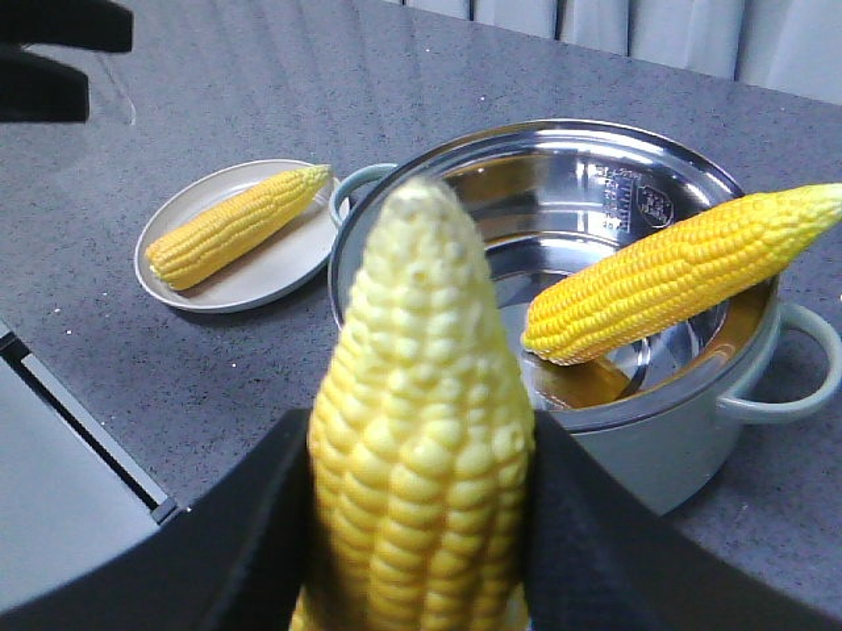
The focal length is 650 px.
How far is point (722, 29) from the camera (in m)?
0.63
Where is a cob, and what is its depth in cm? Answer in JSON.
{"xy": [417, 434], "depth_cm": 8.9}
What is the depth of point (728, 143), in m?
0.59
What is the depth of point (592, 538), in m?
0.08
